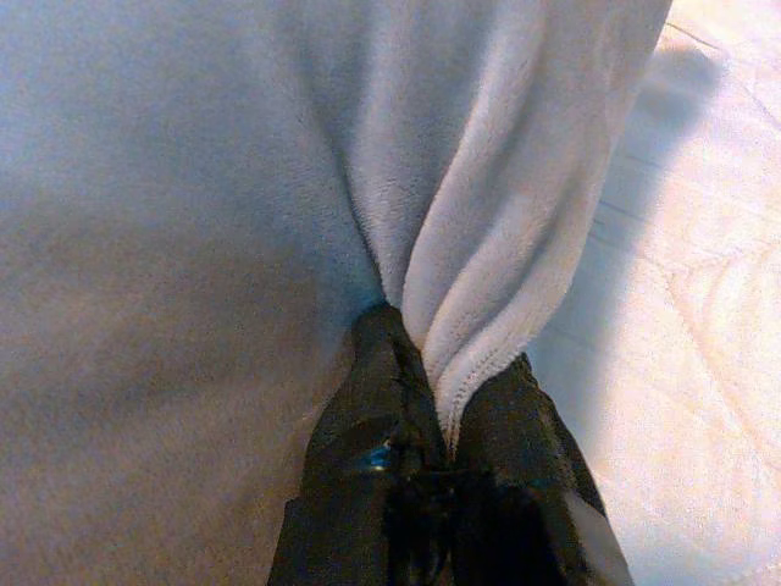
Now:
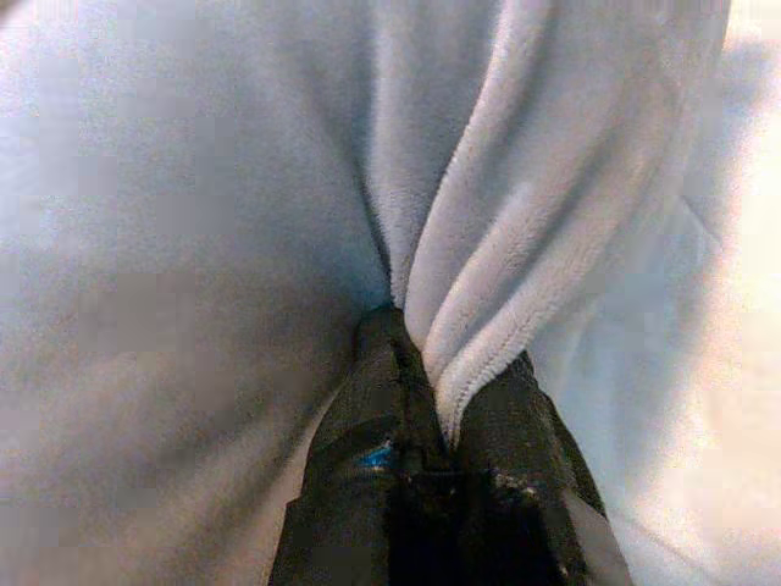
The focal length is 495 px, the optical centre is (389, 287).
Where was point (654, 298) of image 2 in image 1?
hidden
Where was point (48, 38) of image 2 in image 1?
out of view
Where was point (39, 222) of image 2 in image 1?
out of view
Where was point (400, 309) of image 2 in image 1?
moved
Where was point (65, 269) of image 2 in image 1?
out of view
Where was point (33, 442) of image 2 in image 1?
out of view
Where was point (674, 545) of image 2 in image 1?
hidden
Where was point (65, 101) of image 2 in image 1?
out of view
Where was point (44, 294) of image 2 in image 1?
out of view
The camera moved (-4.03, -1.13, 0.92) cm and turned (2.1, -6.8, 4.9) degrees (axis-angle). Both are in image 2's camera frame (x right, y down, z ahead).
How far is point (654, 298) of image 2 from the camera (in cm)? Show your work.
Match in image 1: hidden, so can't triangulate
Depth ≈ 19.8 cm
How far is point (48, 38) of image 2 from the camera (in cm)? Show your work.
Match in image 1: out of view, so can't triangulate
Depth ≈ 7.1 cm
